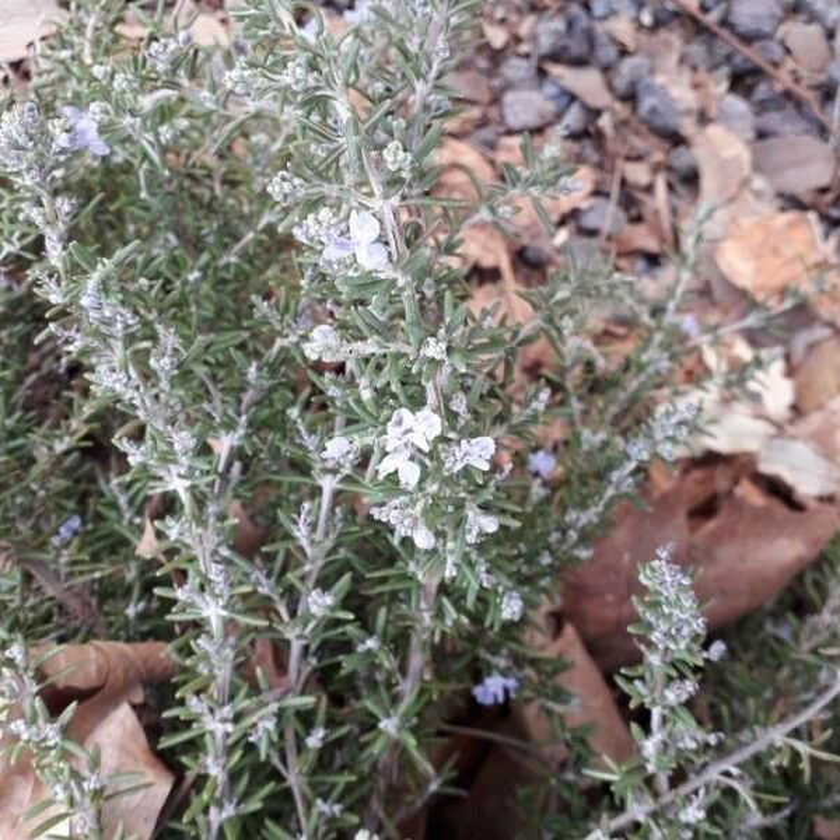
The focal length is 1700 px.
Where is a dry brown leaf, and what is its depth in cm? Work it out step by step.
Pixel: (584, 703)
Edges: (538, 618), (601, 756)
Size in pixels = √((601 - 538)² + (756 - 618)²) = 152 px
Real size ≈ 5.0 cm
Depth = focal length · real size / size in pixels = 1700 · 5.0 / 152 = 55.9 cm
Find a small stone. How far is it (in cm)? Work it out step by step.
Pixel: (527, 111)
Edges: (501, 109), (556, 112)
Size in pixels = √((556 - 501)² + (112 - 109)²) = 55 px
Real size ≈ 2.3 cm
Depth = focal length · real size / size in pixels = 1700 · 2.3 / 55 = 71.1 cm
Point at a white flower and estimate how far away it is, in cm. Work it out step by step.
Pixel: (405, 444)
Edges: (399, 482), (422, 409)
Size in pixels = √((422 - 399)² + (482 - 409)²) = 77 px
Real size ≈ 1.8 cm
Depth = focal length · real size / size in pixels = 1700 · 1.8 / 77 = 39.7 cm
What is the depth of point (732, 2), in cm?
74.6
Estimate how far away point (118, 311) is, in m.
0.418
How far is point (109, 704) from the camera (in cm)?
46.0
